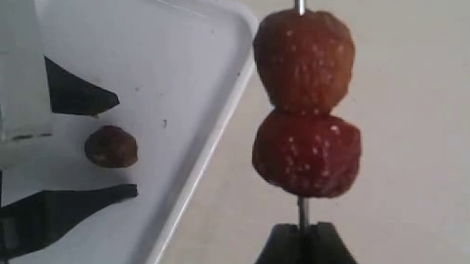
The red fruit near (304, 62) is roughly 22 mm across.
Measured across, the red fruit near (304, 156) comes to 24 mm.
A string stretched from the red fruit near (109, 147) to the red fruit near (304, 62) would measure 204 mm.
